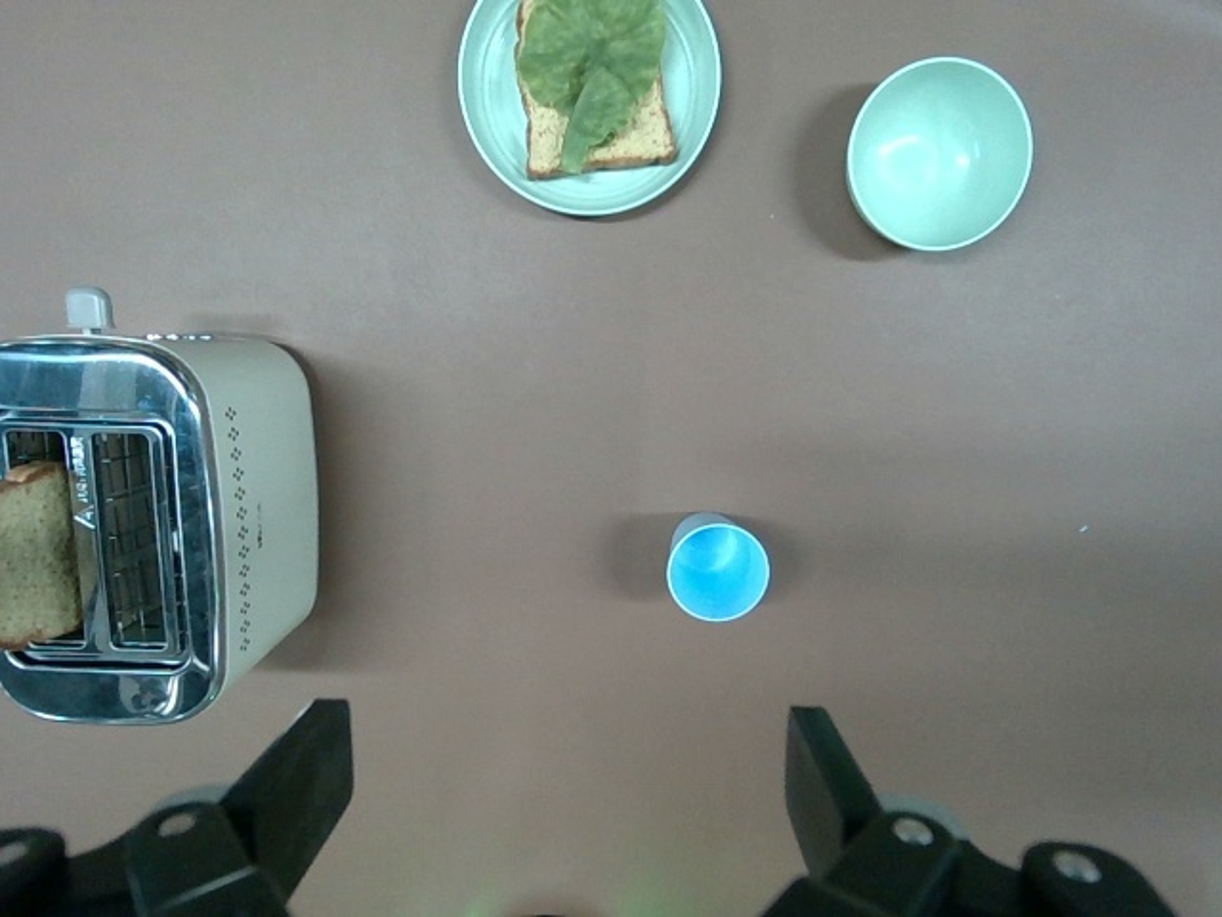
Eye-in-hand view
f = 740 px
Question: Ignore everything else; how wide is the pale green bowl at pixel (940, 153)? A rough figure will do.
Answer: approximately 134 mm

Question: Checking: how far is the toaster at pixel (258, 497) from my camera right now? A rough figure will do.
Answer: approximately 509 mm

Question: What's the camera's distance to the pale green bowl at pixel (940, 153)? A rough figure will do.
Answer: approximately 577 mm

